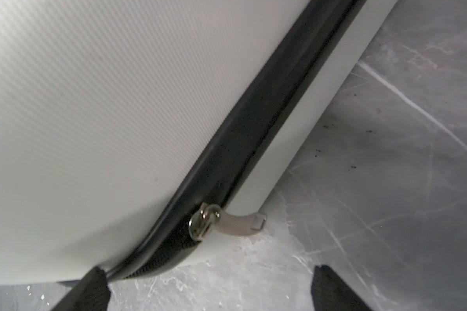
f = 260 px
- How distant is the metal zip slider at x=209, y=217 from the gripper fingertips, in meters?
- approx 0.023m
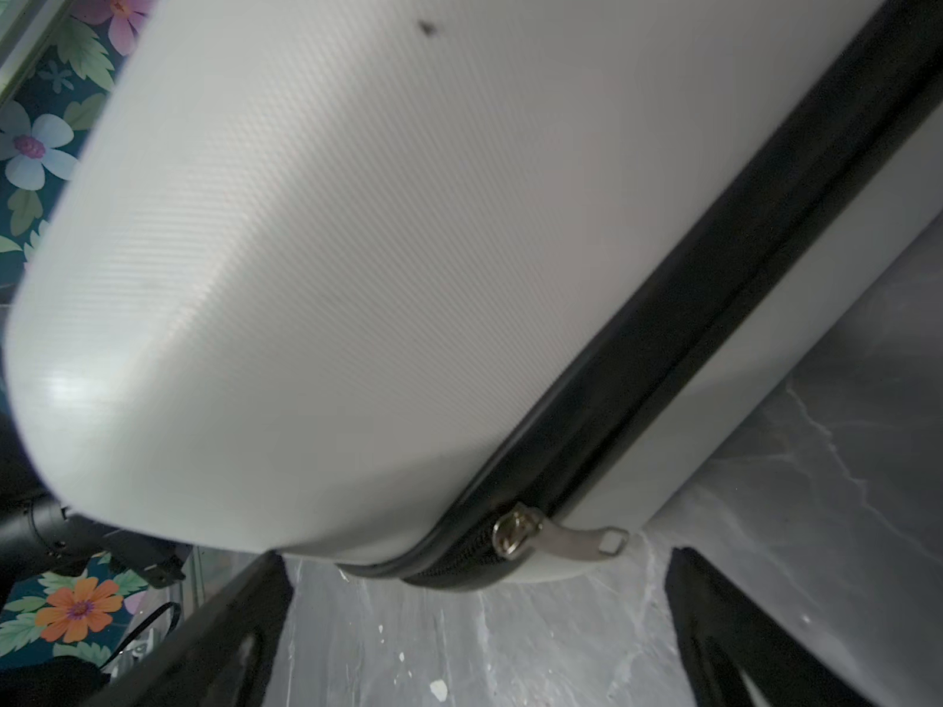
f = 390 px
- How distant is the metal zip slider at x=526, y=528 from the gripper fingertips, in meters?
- approx 0.020m
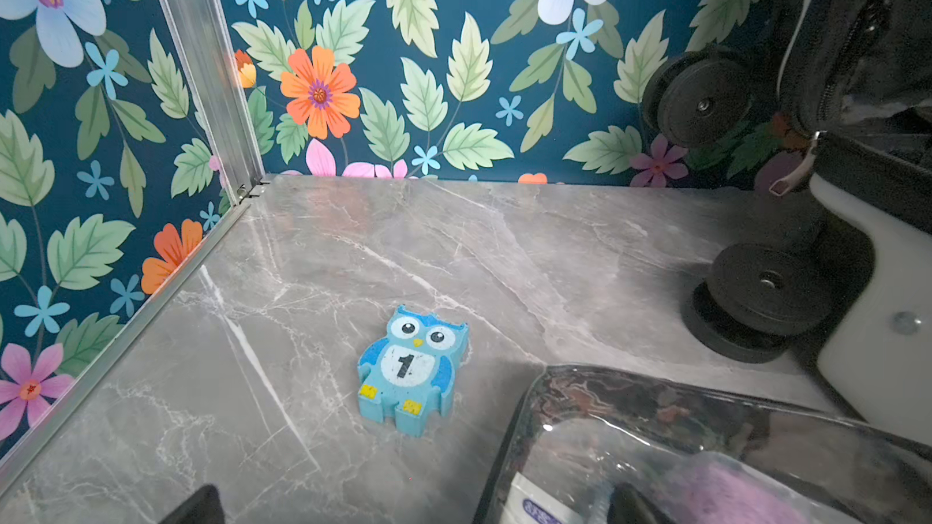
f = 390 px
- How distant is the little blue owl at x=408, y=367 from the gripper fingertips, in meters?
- approx 0.132m
